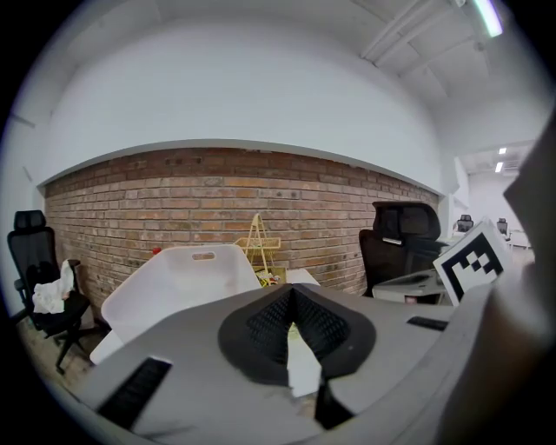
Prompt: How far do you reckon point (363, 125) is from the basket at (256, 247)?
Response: 959 mm.

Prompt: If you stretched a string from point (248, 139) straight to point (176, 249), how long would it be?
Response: 514 mm.

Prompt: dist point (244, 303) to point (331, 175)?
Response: 835 mm.

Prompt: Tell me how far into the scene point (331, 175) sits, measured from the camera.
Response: 772 mm.

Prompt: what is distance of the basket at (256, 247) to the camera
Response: 476 mm.

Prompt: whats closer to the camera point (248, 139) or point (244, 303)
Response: Point (244, 303).

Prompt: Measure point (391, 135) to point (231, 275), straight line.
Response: 1374 mm.

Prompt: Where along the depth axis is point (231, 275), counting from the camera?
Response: 441 mm.

